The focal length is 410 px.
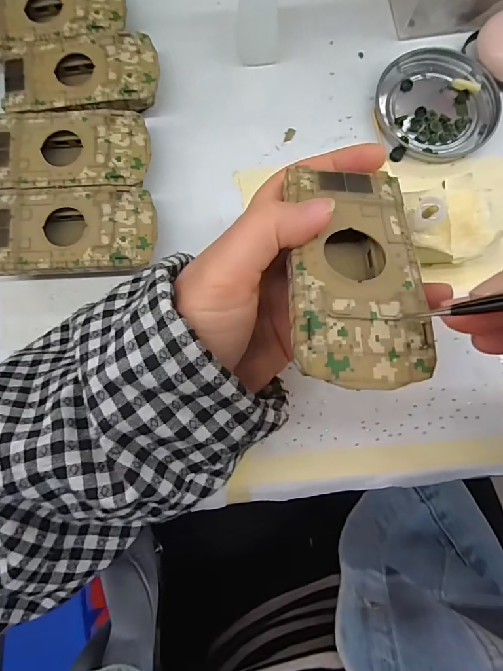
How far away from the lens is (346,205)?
167mm

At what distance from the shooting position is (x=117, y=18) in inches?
10.03

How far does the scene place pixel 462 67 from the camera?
270mm

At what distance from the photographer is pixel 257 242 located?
5.66 inches

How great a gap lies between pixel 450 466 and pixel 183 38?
33.0 centimetres

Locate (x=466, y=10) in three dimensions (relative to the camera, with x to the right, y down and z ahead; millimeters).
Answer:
(146, -221, 265)

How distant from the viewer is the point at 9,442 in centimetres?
15.7

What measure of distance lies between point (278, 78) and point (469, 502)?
16.00 inches

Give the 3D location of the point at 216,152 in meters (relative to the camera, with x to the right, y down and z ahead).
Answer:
(-0.024, -0.122, 0.264)

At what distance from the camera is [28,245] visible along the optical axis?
0.757 feet

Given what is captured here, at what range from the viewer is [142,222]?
0.777 feet

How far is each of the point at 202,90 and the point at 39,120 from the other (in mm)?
108

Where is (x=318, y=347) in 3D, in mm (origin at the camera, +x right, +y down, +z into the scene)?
(23, 4, 141)

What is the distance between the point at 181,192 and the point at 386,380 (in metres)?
0.180

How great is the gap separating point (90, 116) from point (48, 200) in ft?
0.194

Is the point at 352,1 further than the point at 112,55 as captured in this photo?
Yes

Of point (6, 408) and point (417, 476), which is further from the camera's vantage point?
point (417, 476)

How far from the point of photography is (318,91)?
27.1cm

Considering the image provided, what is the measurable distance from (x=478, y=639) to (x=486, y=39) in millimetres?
358

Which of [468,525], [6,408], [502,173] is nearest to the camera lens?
[6,408]

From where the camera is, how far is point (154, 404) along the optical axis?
0.151 m

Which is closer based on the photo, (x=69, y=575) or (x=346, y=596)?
(x=69, y=575)

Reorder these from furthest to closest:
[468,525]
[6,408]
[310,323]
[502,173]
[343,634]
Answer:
[468,525], [502,173], [343,634], [6,408], [310,323]
